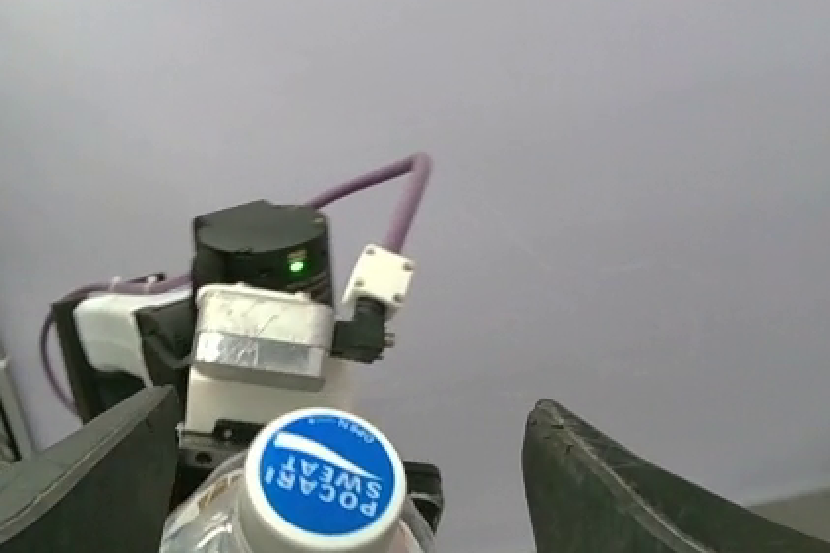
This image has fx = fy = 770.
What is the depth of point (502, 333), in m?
0.877
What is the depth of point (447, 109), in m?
0.798
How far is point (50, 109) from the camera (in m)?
0.764
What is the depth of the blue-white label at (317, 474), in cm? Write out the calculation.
Physical span ≈ 2.4 cm
Opposite edges: (262, 474), (396, 474)
Span in pixels = 396 - 262 = 134 px
Distance from the camera = focal length × physical span / span in pixels = 770 × 2.4 / 134 = 13.8 cm
